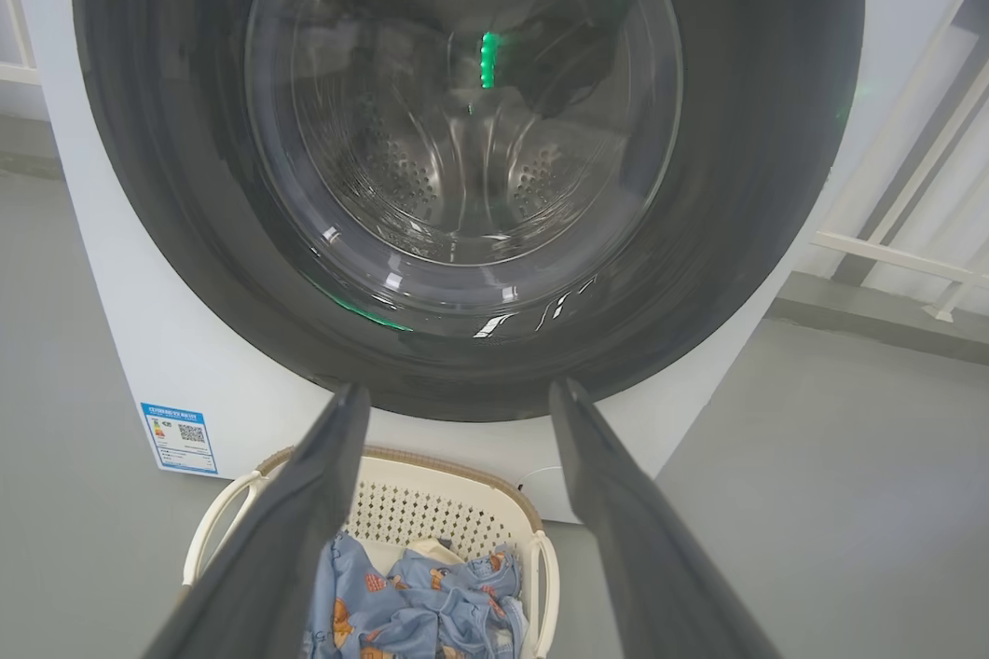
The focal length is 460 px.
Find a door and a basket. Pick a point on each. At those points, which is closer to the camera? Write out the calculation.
Door: at (155, 175), depth ≈ 31.4 cm
Basket: at (435, 501), depth ≈ 50.5 cm
Depths: 31.4 < 50.5
Closer: door
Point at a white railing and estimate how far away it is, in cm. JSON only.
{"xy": [901, 249], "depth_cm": 123.5}
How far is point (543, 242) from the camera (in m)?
0.40
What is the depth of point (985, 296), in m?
1.22
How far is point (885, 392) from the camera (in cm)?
101.6
